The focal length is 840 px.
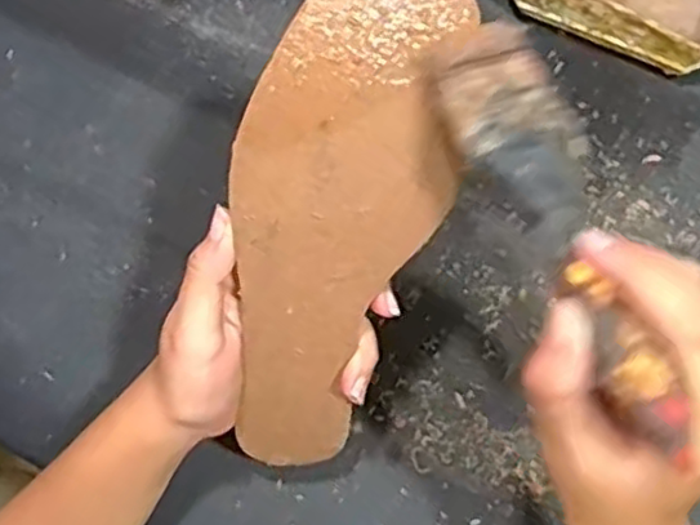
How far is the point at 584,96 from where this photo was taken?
1.706 ft

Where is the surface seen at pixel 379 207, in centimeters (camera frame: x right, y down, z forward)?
(1.1, -2.2, 32.3)

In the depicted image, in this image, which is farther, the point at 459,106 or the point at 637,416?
the point at 459,106

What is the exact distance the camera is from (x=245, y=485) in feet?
1.492

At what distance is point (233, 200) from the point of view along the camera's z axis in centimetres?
31.9

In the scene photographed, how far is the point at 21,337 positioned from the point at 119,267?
0.066 m

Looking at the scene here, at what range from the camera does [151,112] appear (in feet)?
1.651

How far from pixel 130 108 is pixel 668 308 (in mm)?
362

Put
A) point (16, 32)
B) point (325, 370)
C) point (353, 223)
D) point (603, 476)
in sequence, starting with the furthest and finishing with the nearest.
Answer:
point (16, 32) > point (325, 370) > point (353, 223) > point (603, 476)

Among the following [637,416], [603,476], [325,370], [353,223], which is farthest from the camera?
[325,370]

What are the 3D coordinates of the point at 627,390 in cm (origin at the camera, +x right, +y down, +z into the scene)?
(8.1, 3.7, 24.8)

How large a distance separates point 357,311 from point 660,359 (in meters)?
0.132

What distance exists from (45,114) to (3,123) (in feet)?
0.086

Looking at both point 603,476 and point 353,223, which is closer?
point 603,476

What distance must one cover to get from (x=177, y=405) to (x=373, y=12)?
0.585 feet

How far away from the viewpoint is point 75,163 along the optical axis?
1.638 feet

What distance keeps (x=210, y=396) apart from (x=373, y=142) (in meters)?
0.127

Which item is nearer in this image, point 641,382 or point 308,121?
point 641,382

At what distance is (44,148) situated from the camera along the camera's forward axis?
0.501m

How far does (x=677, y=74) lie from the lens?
1.639ft

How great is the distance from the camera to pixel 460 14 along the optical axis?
301mm

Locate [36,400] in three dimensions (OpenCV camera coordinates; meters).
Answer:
(-0.174, 0.076, 0.468)

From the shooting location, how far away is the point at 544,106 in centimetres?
28.7
